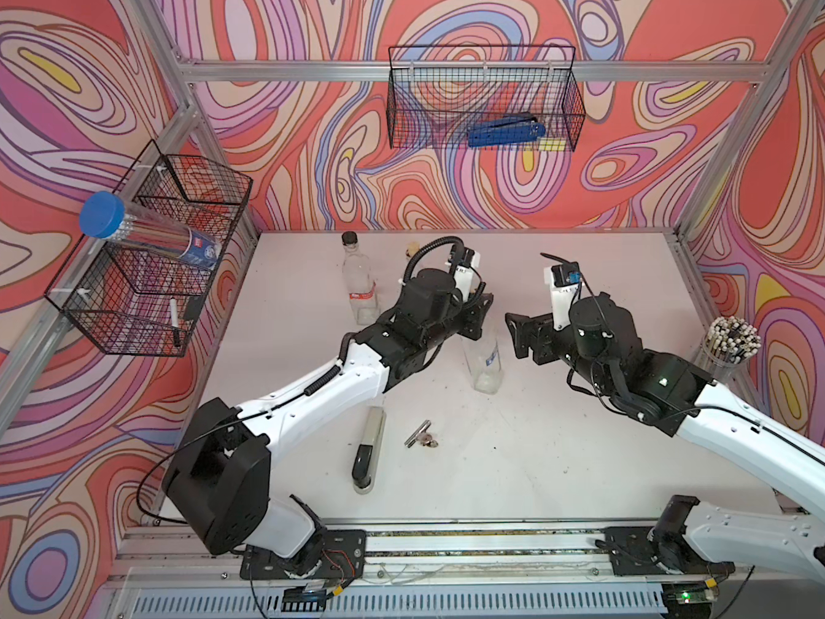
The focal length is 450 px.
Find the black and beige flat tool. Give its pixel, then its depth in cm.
(364, 465), 79.6 cm
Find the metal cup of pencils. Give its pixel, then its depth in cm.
(732, 339), 80.1 cm
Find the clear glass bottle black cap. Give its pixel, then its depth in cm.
(355, 264), 89.0 cm
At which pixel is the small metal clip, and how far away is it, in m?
(420, 434), 0.873 m
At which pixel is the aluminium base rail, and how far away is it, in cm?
(368, 570), 74.5 cm
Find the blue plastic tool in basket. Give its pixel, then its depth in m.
(527, 127), 0.879 m
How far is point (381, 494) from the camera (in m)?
0.824
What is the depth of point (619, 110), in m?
1.013
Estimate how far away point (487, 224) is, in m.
1.264
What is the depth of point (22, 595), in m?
0.589
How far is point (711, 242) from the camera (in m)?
1.150
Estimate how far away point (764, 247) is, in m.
0.948
